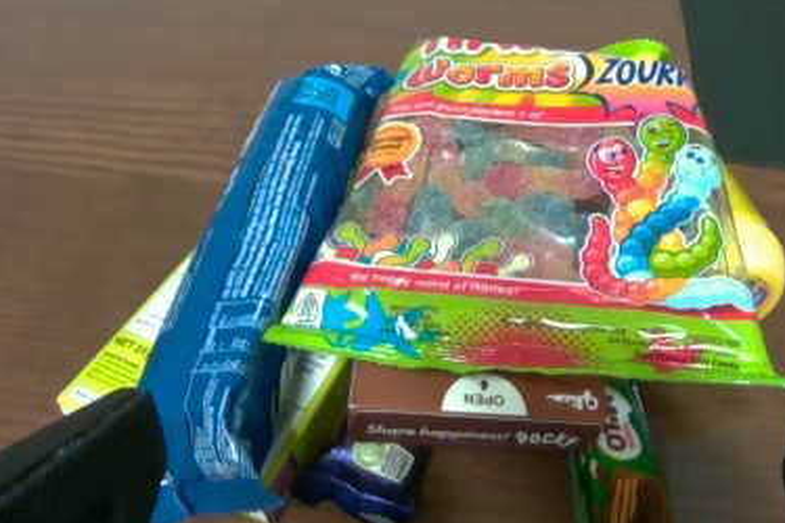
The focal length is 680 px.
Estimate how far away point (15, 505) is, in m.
0.07
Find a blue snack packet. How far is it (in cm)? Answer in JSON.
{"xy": [210, 373], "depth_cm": 18.3}
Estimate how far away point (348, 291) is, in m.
0.20
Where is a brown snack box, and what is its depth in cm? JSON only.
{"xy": [415, 406], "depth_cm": 19.1}
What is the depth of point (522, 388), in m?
0.19
